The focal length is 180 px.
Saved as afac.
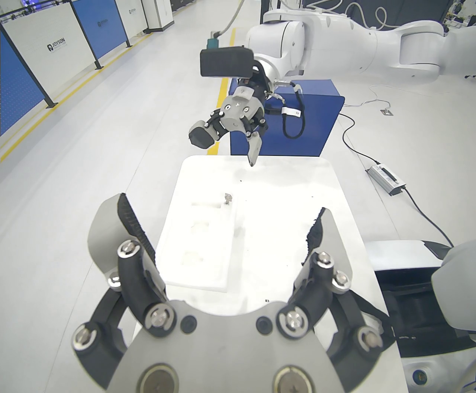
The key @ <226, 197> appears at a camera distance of 569mm.
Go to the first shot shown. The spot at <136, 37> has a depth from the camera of 4566mm.
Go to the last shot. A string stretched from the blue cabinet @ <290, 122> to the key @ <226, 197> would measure 397mm.
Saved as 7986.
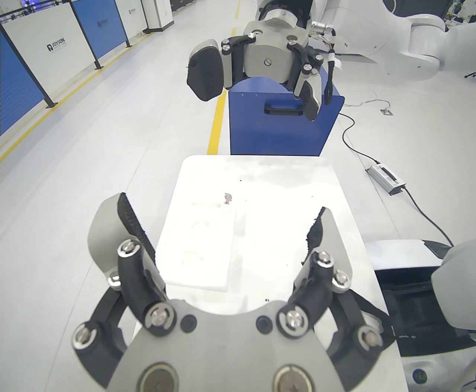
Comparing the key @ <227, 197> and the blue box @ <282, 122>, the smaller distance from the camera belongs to the key.
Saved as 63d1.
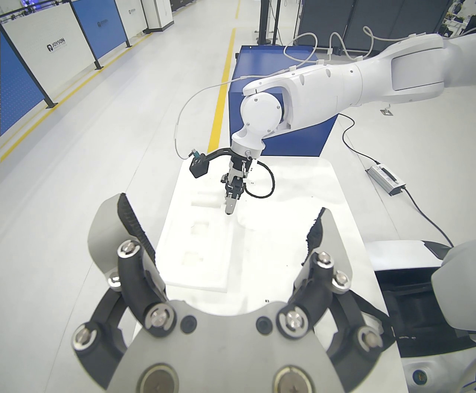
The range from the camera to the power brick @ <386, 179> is 1326mm.
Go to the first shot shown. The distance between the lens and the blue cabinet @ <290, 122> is 684mm.
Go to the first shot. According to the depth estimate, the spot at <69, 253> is 1138mm from the camera.
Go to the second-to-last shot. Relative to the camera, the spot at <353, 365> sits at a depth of 53mm.
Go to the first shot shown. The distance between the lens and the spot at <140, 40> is 4349mm.
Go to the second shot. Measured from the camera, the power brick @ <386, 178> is 1331mm away.
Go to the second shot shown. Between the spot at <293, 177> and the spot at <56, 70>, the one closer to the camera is the spot at <293, 177>.
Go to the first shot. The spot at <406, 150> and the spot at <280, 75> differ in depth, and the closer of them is the spot at <280, 75>.
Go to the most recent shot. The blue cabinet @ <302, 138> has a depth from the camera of 729mm.
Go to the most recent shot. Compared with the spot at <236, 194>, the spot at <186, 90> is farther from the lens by 1979mm.
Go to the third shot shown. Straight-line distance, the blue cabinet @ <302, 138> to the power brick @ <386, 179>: 1107mm.
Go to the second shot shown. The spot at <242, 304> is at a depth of 425mm.
